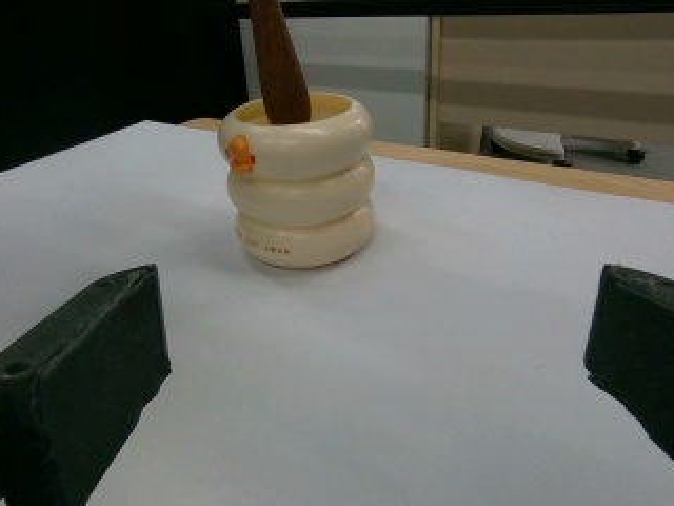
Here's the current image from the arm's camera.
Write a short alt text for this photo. A cream ringed container with a brown handle sticking out of it sits on a white tabletop between two dark gripper fingers.
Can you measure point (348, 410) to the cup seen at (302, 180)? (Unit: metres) 0.139 metres
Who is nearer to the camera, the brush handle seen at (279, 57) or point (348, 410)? point (348, 410)
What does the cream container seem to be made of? It seems to be made of glazed ceramic or glossy plastic.
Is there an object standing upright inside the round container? Yes, a brown stick-like object is standing in it.
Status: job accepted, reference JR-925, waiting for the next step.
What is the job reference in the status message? JR-925
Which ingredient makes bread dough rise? Yeast
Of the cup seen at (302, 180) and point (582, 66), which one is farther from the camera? point (582, 66)
